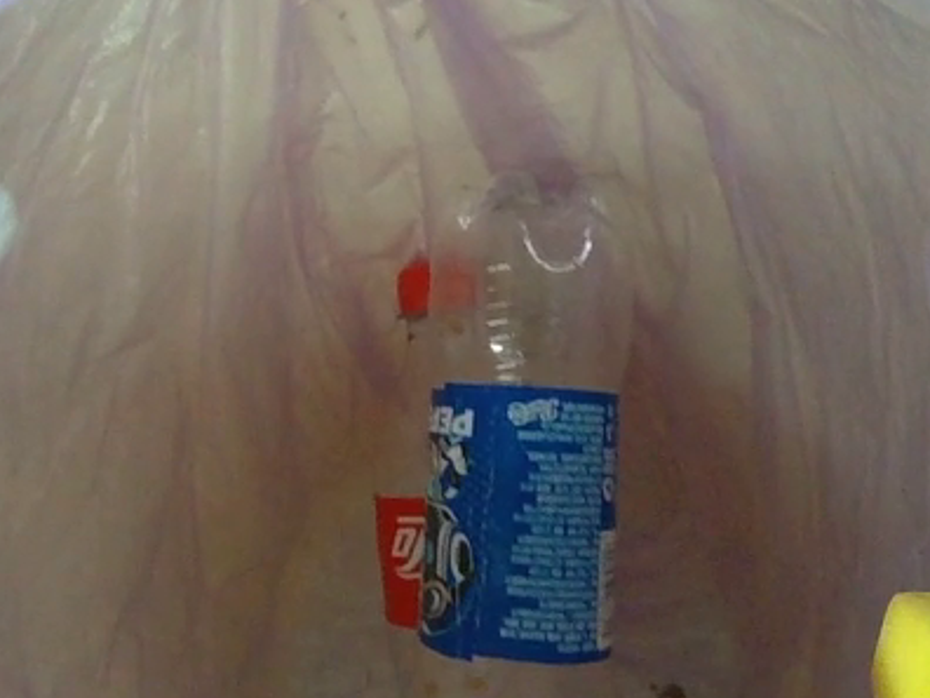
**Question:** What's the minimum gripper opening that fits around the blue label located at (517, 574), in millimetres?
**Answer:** Close to 54 millimetres.

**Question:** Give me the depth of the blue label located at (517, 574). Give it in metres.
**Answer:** About 0.257 metres from the camera.

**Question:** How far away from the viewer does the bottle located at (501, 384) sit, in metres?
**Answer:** Roughly 0.269 metres.

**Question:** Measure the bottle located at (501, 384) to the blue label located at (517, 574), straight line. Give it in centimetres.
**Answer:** I'd say 5.4 centimetres.

